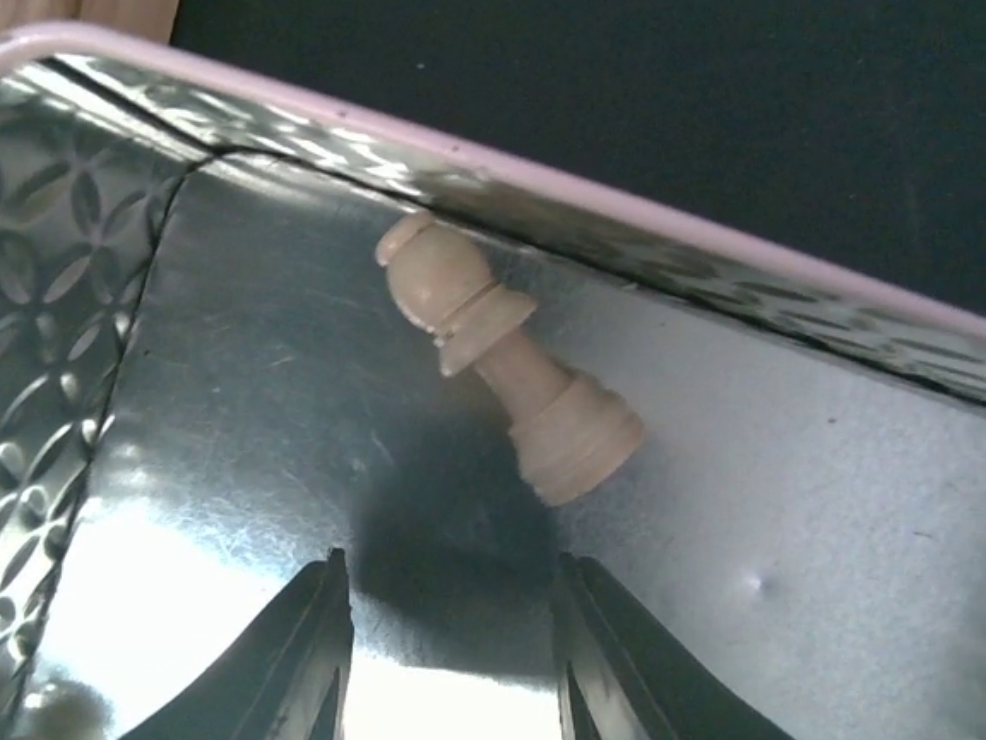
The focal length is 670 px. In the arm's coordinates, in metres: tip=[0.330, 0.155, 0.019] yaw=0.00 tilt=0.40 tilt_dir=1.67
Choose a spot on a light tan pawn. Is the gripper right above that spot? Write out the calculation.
Light tan pawn: at (572, 429)
Spot straight below the gripper: (452, 578)
Offset right in the image ~ 0.016 m
Offset up in the image ~ 0.025 m
Image right, in the arm's axes = (cos(yaw), sin(yaw)) = (cos(0.00), sin(0.00)) = (1.000, 0.000)
Image up, in the arm's axes = (-sin(yaw), cos(yaw)) = (0.000, 1.000)
Move = offset right * image right + offset up * image up = 0.016 * (1.000, 0.000) + 0.025 * (0.000, 1.000) = (0.016, 0.025) m
Goal = tip + move = (0.330, 0.155) + (0.016, 0.025) = (0.346, 0.180) m
Length of the move = sqrt(0.016**2 + 0.025**2) = 0.030 m
Lined up (within 0.02 m)? 0.030 >= 0.02, so no
